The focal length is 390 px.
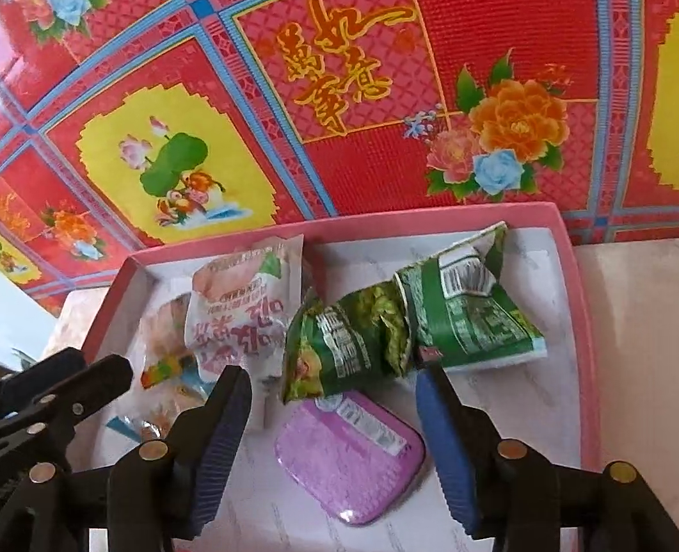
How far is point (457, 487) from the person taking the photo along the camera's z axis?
7.4 centimetres

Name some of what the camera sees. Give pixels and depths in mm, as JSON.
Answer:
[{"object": "pink tray", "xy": [580, 355], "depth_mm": 126}, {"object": "purple tin", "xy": [350, 457], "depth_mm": 140}, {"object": "white-pink pouch", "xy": [239, 316], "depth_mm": 185}, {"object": "green pea bag", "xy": [345, 342], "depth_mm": 149}]

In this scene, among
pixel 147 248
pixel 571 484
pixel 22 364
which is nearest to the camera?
pixel 571 484

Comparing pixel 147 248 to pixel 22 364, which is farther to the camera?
pixel 22 364

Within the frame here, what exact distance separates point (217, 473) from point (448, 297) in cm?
10.3

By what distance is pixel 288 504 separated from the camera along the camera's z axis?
5.98 inches

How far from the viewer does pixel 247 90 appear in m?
0.147

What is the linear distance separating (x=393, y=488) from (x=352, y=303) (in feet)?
0.258

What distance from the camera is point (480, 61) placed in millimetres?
121

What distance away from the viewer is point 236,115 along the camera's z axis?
15.8cm

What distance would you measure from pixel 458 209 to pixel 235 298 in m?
0.118

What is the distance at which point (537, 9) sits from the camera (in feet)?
0.320

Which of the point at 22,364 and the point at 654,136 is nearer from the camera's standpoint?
the point at 654,136

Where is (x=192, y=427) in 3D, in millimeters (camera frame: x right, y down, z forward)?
(-35, 36, 84)

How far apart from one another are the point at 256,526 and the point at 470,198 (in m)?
0.182

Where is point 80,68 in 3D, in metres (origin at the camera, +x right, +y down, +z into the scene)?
(-0.123, -0.098, 0.138)

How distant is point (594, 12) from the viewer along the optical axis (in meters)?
0.091

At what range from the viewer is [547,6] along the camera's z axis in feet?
0.314
